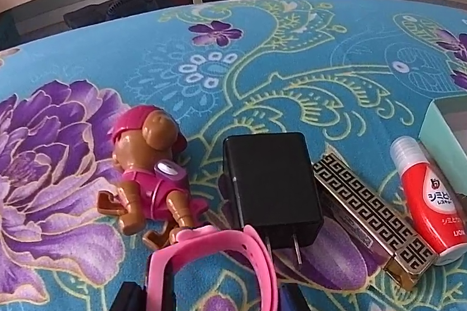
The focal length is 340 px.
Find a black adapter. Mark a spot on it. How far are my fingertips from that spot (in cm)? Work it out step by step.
Where the fingertips would meet: at (205, 289), depth ≈ 13.1 cm
Black adapter: at (269, 176), depth ≈ 15.4 cm
Ahead = object depth - fingertip depth = 15.4 - 13.1 = 2.3 cm
Right of the fingertips ≈ 2.9 cm
Down from the fingertips ≈ -4.6 cm
Total distance = sqrt(ahead^2 + right^2 + down^2) = sqrt(2.3^2 + 2.9^2 + (-4.6)^2) = 5.9 cm
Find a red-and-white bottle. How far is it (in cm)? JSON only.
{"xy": [430, 201], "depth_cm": 14.5}
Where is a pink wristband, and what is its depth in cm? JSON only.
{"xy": [204, 241], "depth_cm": 13.2}
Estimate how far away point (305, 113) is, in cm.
21.1
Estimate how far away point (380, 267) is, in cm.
15.0
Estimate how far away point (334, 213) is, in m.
0.17
